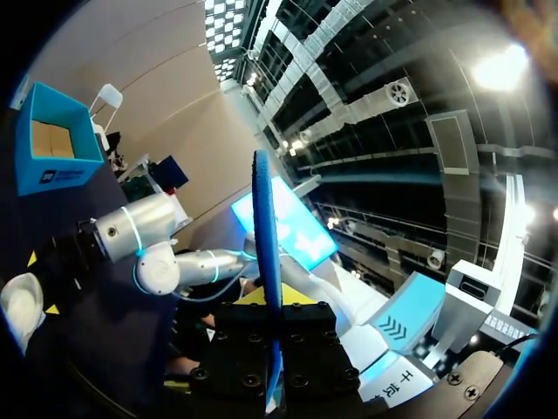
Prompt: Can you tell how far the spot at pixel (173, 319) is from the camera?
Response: approximately 0.6 m

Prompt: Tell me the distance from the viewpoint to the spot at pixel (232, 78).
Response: approximately 7.4 m

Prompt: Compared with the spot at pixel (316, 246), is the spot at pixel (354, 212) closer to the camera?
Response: no

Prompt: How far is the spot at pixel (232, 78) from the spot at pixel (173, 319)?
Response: approximately 10.3 m

